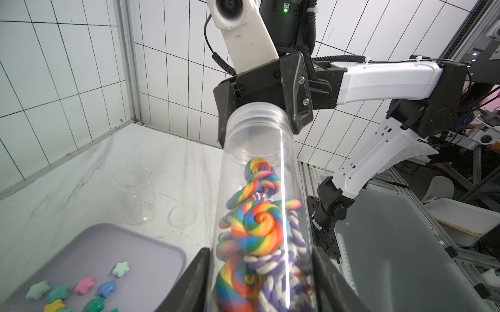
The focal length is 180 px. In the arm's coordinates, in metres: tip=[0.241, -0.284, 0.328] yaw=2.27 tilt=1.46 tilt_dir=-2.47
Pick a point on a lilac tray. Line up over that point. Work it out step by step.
Lilac tray: at (106, 245)
Where the gripper would land: (259, 255)
Offset right in the image ≈ -0.240 m
Offset up in the image ≈ 0.151 m
Image right, in the arm's axes = (cos(yaw), sin(yaw)) = (cos(2.27), sin(2.27)) = (-0.644, 0.765)
Image up, in the arm's axes = (-sin(yaw), cos(yaw)) = (-0.765, -0.644)
Move = offset right × image right + offset up × image up = -0.240 × (-0.644, 0.765) + 0.151 × (-0.765, -0.644) = (0.039, -0.281) m
Target = tip + move = (0.241, -0.284) + (0.039, -0.281) = (0.280, -0.565) m
Length of the move = √(0.039² + (-0.281)²) = 0.284 m
Lined up to begin with (within 0.02 m)? 0.284 ≥ 0.02, so no
